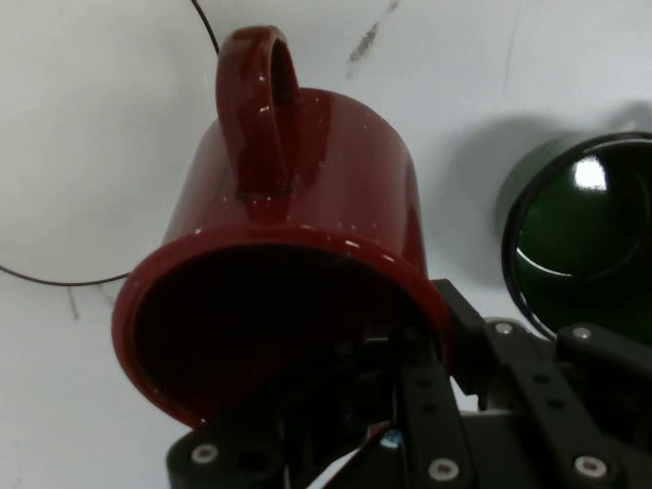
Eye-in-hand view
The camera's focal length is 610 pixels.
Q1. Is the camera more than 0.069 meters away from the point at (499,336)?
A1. Yes.

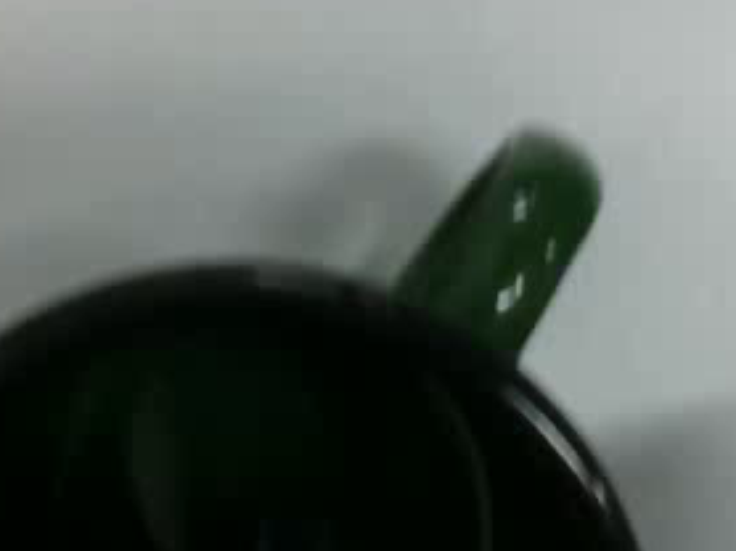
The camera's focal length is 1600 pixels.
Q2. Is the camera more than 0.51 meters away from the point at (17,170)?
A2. No.

